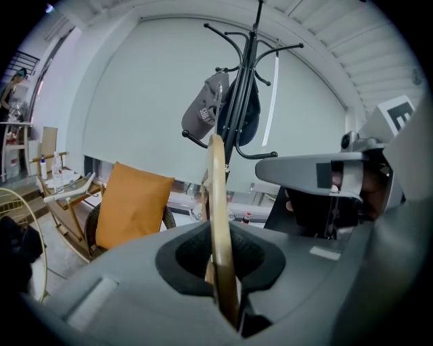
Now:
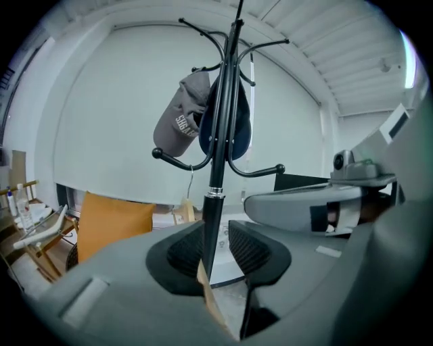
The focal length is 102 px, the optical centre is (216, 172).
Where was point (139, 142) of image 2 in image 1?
[167, 126]
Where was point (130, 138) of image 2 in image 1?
[159, 121]
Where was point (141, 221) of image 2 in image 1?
[161, 189]
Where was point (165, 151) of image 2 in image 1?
[191, 132]
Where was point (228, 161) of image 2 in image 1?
[235, 146]
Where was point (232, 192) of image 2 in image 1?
[241, 181]
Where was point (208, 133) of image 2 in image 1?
[223, 123]
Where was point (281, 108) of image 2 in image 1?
[304, 106]
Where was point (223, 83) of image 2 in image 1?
[239, 83]
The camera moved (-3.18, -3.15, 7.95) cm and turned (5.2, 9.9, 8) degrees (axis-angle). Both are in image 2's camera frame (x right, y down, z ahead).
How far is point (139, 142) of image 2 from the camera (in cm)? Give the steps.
Match in image 1: (167, 126)
Lens distortion: too large to triangulate
Estimated depth ≈ 52.9 cm
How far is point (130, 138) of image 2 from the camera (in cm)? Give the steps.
Match in image 1: (159, 121)
Lens distortion: too large to triangulate
Estimated depth ≈ 50.7 cm
